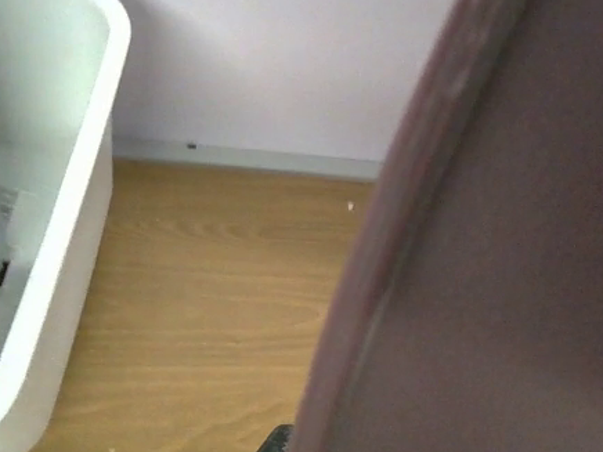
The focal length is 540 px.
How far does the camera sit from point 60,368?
361 millimetres

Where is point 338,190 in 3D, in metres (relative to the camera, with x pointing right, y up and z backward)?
(0.035, 0.033, -0.507)

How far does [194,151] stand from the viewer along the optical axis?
50.5cm

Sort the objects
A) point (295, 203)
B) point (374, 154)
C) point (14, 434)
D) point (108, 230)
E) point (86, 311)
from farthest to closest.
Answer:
point (374, 154), point (295, 203), point (108, 230), point (86, 311), point (14, 434)

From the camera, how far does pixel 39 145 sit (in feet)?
1.30

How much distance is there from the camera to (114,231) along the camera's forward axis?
441 millimetres

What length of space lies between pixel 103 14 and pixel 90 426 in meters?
0.26

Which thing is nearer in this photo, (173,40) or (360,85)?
(173,40)

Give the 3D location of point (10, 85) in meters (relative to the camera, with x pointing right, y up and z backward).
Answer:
(-0.182, 0.088, -0.364)

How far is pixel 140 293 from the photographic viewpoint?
0.42m

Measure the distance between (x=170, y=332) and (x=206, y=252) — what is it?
73 millimetres

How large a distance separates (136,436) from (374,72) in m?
0.33

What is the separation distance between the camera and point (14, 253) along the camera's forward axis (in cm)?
38.9

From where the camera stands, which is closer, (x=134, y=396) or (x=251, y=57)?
(x=134, y=396)

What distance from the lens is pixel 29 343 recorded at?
0.22 m

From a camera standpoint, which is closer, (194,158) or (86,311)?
(86,311)

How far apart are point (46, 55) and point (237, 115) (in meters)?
0.17

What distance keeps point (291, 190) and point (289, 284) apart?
0.310ft

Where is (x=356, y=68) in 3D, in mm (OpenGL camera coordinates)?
(45, 126, -444)

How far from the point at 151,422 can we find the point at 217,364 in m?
0.06

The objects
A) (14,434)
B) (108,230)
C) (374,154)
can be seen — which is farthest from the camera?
(374,154)

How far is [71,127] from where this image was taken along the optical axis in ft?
1.26

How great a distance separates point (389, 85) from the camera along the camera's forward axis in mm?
459
